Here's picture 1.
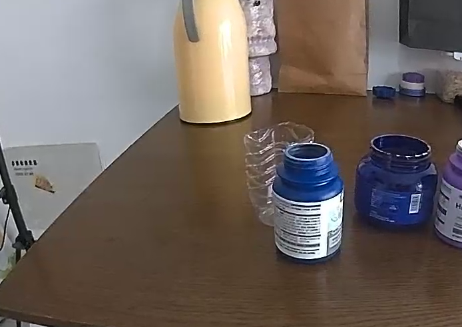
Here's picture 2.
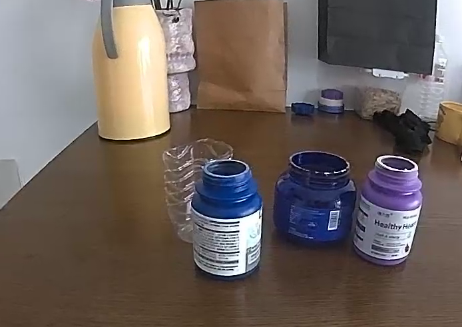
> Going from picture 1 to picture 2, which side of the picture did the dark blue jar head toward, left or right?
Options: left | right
left
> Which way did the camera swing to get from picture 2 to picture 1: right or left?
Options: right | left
left
